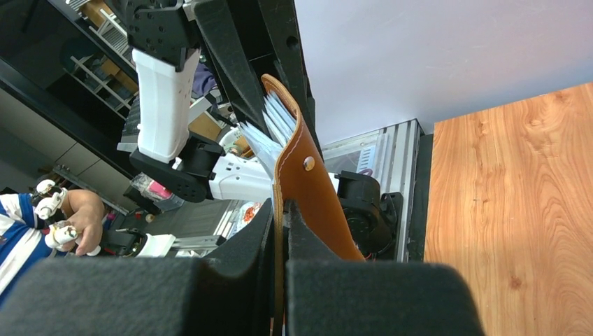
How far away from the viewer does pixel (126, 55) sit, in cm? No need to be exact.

390

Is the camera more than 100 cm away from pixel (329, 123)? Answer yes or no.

No

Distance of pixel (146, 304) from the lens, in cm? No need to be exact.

3

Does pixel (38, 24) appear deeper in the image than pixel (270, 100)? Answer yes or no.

Yes

